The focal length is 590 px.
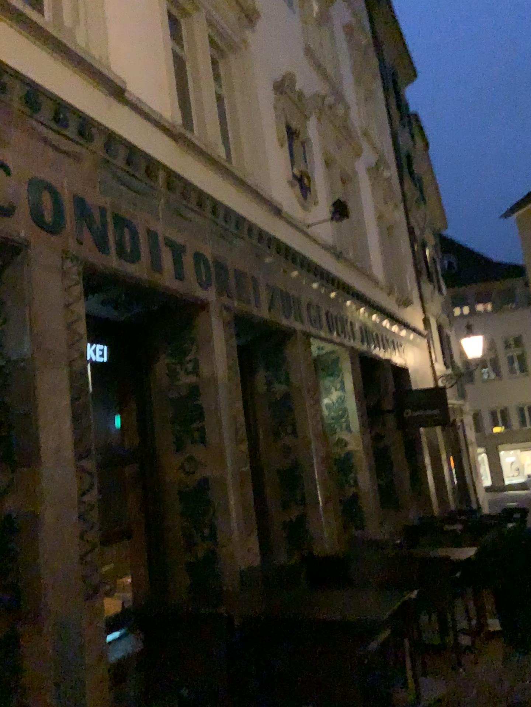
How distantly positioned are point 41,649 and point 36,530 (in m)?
0.53

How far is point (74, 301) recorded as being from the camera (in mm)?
3346

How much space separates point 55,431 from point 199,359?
5.57 ft

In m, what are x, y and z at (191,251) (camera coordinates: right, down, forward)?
(-0.57, -0.74, 4.55)

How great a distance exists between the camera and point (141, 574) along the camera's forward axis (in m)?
4.60

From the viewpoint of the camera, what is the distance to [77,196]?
3520 mm

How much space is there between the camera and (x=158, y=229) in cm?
424

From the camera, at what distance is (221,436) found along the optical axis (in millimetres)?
4559

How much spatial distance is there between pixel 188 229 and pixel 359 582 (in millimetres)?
2963

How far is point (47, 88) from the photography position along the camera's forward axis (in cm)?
344

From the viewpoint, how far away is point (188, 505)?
14.6 ft

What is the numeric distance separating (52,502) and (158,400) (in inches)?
69.7

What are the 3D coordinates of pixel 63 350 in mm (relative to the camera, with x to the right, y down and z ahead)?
(-1085, 26, 3168)

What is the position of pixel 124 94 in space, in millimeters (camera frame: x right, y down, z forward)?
(-977, -1763, 4094)

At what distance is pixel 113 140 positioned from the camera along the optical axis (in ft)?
13.0

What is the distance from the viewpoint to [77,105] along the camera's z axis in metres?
3.66
